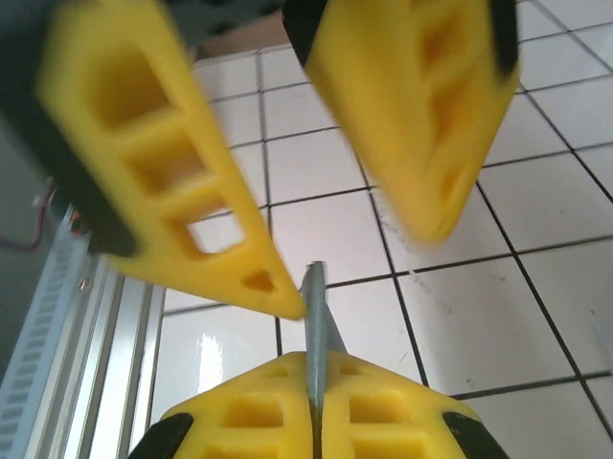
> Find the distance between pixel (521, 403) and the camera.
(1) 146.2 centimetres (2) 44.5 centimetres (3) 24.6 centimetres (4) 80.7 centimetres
3
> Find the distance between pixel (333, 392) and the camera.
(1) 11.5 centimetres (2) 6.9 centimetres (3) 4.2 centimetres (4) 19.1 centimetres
2
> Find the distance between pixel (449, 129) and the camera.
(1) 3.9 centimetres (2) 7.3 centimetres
2
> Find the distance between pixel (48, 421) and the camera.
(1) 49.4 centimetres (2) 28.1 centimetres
2
